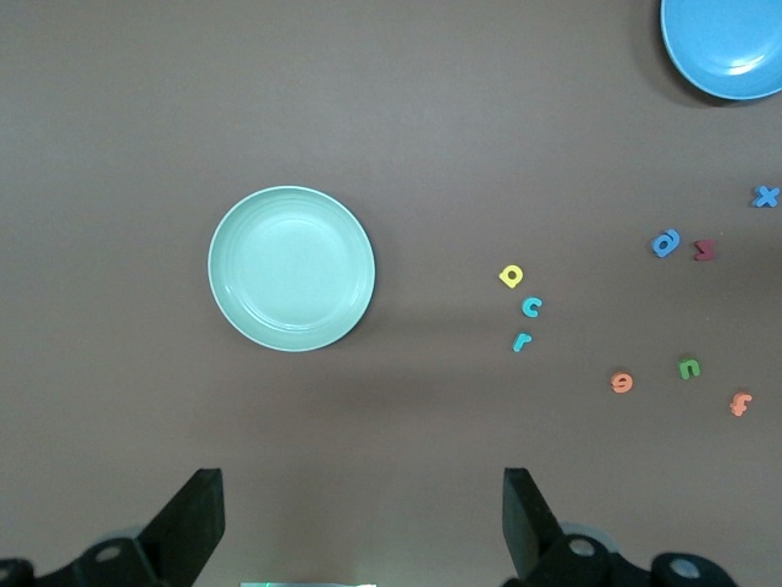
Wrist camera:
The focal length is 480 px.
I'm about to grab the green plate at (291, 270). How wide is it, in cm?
Somewhere near 19.9 cm.
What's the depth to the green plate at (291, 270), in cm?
It's about 58.0 cm away.
